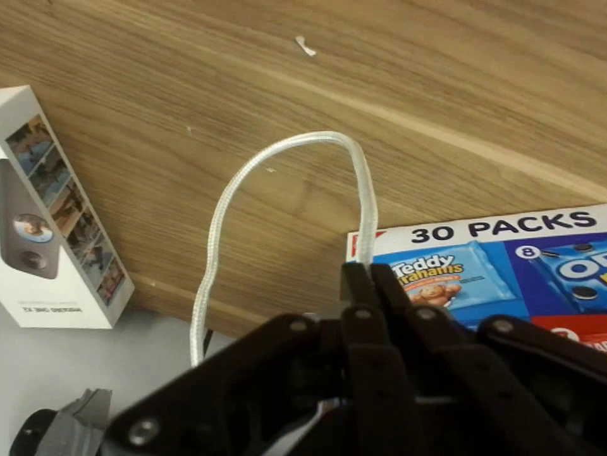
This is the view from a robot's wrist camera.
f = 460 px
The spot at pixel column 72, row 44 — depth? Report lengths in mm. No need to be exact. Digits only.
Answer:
338
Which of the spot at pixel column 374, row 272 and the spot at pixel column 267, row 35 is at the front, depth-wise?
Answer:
spot at pixel column 374, row 272
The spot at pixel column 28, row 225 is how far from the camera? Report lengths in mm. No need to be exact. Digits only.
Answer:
377
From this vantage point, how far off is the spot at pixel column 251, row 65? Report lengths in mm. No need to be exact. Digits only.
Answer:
332
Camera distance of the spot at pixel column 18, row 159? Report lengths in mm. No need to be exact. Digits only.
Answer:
348
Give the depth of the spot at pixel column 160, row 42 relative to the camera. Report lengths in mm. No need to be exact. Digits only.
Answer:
330
